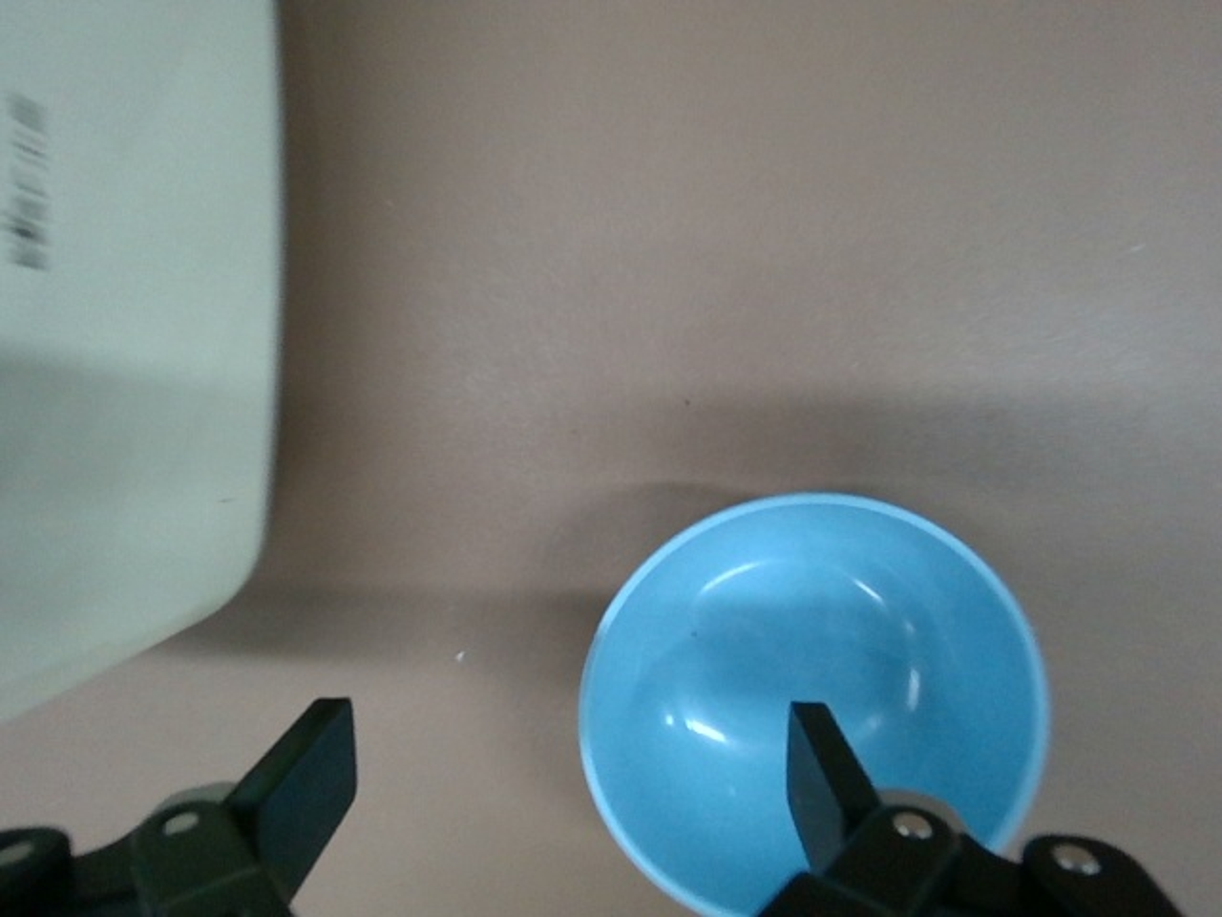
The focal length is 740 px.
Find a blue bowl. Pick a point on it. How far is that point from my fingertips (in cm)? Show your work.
Where the fingertips would meet: at (570, 746), depth ≈ 16.4 cm
Blue bowl: at (837, 600), depth ≈ 25.6 cm
Ahead = object depth - fingertip depth = 25.6 - 16.4 = 9.2 cm
Right of the fingertips ≈ 8.7 cm
Down from the fingertips ≈ -1.6 cm
Total distance = √(ahead² + right² + down²) = √(9.2² + 8.7² + (-1.6)²) = 12.8 cm
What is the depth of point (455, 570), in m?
0.274
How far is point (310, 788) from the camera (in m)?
0.131
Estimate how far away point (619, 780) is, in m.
0.232
